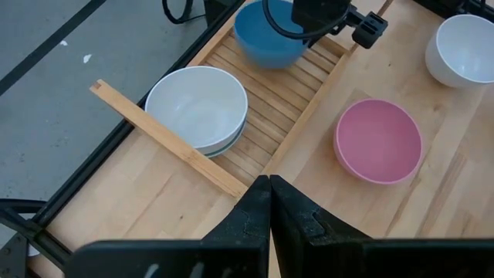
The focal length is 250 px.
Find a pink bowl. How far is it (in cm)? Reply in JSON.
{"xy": [378, 140], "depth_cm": 47.7}
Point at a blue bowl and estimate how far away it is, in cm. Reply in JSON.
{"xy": [255, 28], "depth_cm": 46.3}
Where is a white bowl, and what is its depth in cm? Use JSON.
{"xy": [458, 52], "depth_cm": 52.4}
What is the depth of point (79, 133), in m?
1.322
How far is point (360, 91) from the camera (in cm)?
51.9
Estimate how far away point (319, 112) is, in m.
0.502
